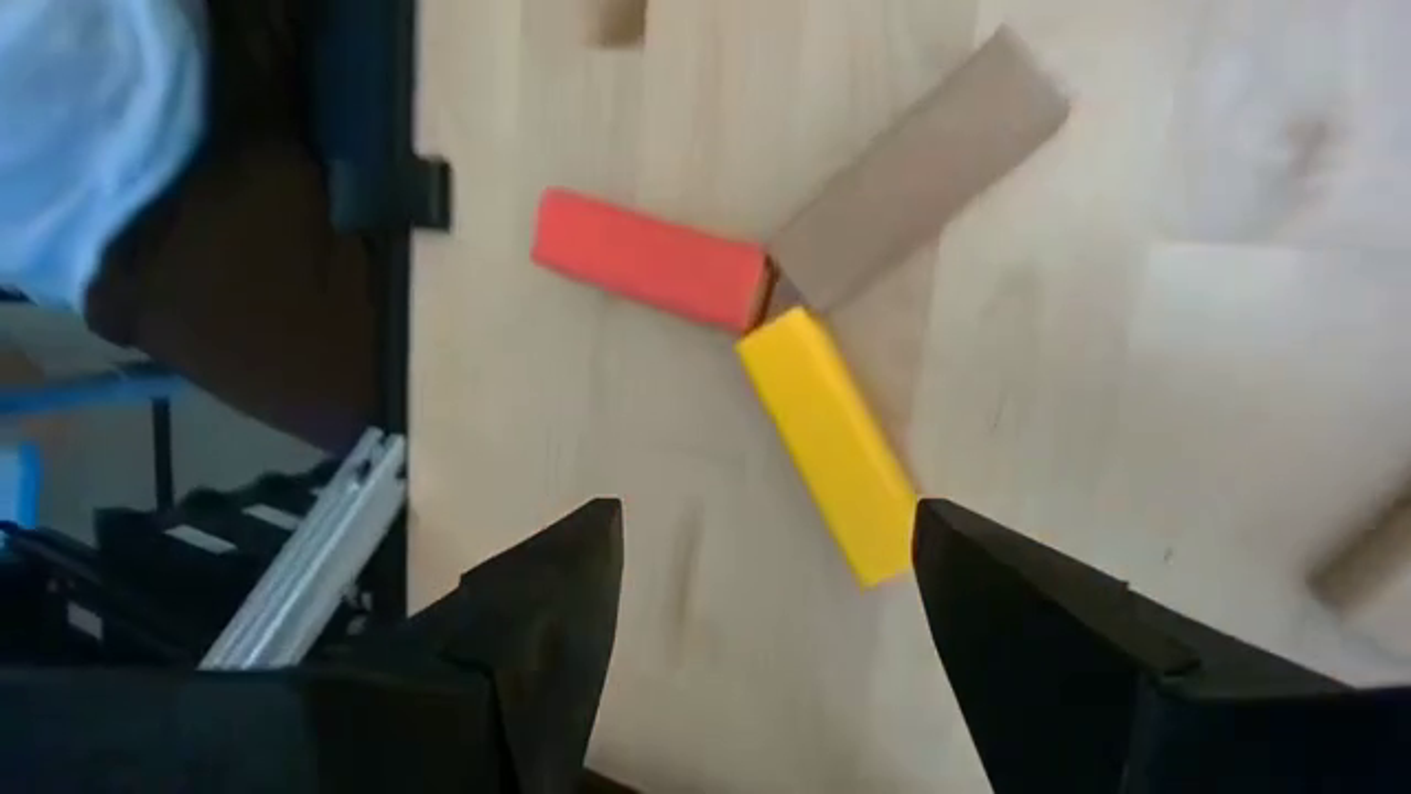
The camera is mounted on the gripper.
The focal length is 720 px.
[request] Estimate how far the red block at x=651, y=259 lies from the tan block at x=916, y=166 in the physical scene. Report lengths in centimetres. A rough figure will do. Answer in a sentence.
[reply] They're about 8 centimetres apart.
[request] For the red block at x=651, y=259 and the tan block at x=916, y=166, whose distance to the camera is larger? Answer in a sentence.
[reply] It's the red block.
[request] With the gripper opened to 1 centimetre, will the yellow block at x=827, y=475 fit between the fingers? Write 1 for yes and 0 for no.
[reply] 0
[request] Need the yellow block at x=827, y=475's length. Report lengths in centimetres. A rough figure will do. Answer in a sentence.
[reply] I'd guess 7 centimetres.
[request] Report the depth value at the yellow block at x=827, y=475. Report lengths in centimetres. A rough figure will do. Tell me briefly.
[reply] About 19 centimetres from the camera.
